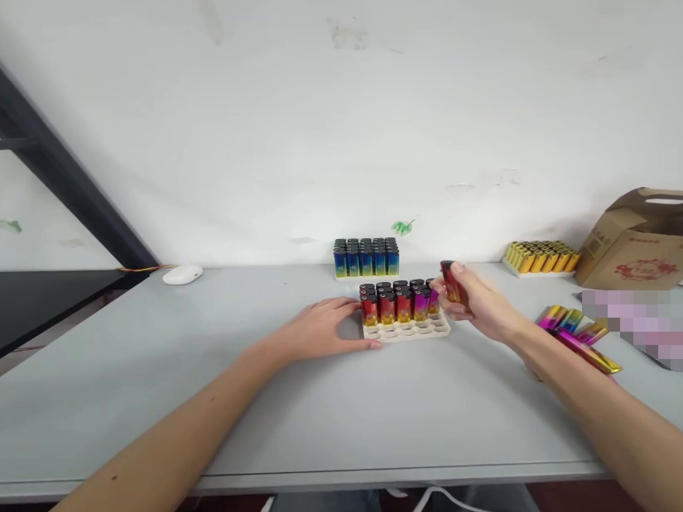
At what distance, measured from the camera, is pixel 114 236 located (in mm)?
563

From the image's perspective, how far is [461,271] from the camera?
0.261 m

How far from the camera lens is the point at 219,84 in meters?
0.445

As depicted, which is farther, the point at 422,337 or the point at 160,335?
the point at 160,335

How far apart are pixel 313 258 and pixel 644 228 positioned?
60.5 cm

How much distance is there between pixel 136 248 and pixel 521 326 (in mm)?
667

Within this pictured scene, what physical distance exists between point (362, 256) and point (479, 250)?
24.2 centimetres

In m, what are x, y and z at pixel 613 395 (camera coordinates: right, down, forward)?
(0.221, 0.151, 0.174)

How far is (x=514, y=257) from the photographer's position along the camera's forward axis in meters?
0.459

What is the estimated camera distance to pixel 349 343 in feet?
1.063

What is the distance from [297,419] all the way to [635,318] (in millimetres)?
604

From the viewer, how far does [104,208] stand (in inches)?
21.19

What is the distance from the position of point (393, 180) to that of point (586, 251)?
0.383m

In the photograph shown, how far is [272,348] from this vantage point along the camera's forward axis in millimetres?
291

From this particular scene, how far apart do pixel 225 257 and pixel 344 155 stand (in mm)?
363

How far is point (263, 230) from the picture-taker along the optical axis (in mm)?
540

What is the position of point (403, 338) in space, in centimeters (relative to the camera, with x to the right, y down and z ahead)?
(8.3, 14.5, 33.8)

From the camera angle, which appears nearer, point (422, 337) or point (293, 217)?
point (422, 337)

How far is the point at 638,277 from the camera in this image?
0.352 m

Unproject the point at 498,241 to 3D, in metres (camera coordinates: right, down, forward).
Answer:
(0.308, -0.039, 0.472)
